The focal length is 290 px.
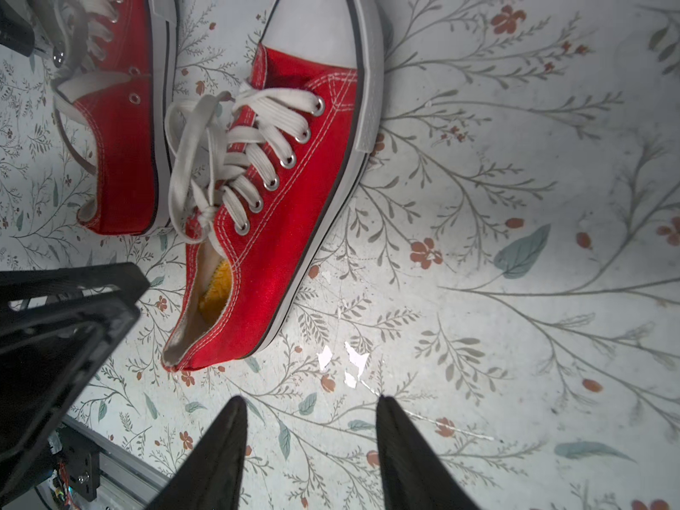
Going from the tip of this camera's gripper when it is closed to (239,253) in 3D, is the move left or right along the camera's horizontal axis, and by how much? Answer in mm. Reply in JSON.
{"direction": "left", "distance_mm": 52}

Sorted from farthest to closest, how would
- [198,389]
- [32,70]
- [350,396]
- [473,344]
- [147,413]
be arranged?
[32,70]
[147,413]
[198,389]
[350,396]
[473,344]

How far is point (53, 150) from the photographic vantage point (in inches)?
13.23

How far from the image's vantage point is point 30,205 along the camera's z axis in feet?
1.20

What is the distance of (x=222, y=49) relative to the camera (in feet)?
0.76

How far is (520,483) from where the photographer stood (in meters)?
0.18

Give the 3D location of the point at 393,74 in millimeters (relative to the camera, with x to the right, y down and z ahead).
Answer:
(33, -108, 185)

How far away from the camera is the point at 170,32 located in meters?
0.23

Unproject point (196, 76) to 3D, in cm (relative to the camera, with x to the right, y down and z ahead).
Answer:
(-12.9, -14.9, 24.3)

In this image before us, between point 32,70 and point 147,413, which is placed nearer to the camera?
point 147,413

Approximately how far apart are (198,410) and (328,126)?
0.27 meters

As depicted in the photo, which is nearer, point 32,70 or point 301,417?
point 301,417

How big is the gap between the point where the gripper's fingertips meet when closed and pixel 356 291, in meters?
0.11

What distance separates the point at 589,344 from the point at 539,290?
3.3 cm

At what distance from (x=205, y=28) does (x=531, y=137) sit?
0.26m

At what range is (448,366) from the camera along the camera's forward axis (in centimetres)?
18.8

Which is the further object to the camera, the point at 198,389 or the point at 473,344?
the point at 198,389

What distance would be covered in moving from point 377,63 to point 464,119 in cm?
5.9

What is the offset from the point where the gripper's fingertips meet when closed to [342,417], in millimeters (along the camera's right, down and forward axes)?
(9, 64, 121)

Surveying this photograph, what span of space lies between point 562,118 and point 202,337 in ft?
0.76

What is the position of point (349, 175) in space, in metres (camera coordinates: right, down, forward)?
(0.005, -0.046, 0.177)

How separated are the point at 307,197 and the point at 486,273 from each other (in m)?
0.11

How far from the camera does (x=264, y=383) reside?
0.790ft

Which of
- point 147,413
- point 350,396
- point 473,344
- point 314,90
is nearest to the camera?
point 314,90

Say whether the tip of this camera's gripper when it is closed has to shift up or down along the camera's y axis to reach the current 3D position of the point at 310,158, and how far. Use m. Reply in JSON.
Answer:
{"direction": "up", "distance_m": 0.101}

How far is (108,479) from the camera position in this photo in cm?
34.3

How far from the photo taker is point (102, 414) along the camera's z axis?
0.34 m
